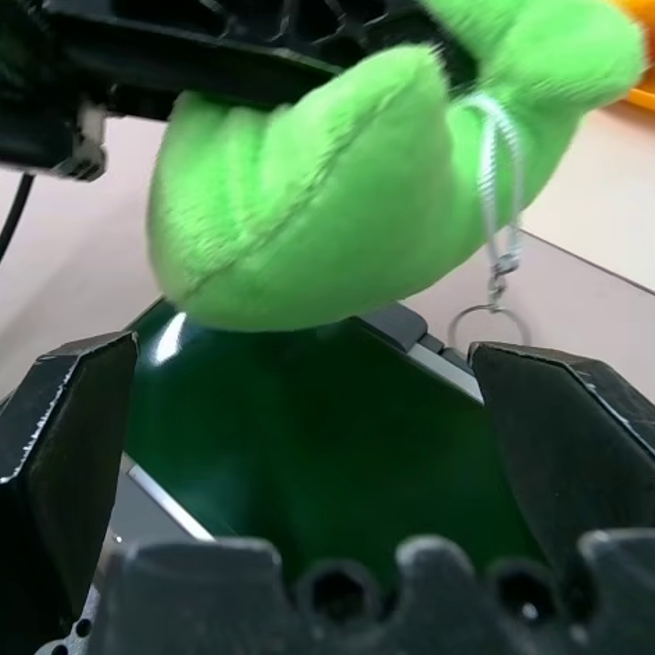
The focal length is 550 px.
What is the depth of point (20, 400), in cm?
6.6
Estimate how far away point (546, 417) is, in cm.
7.9
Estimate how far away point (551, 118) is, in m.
0.09
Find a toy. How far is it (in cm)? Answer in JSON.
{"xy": [314, 211], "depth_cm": 8.1}
